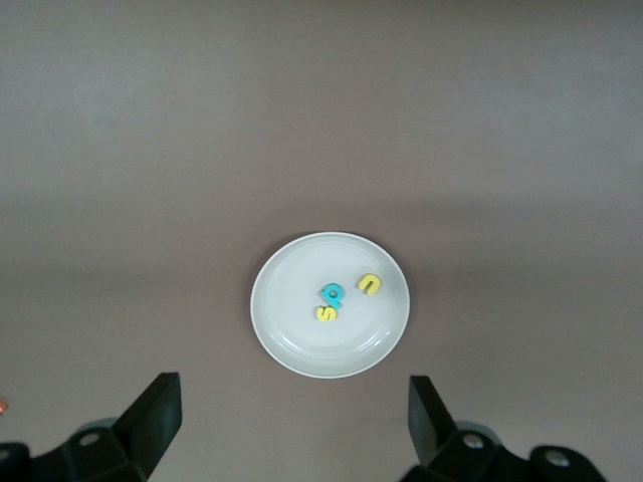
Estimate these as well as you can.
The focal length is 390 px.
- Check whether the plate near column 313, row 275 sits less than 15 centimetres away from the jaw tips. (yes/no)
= No.
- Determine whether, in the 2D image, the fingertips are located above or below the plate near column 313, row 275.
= Below.
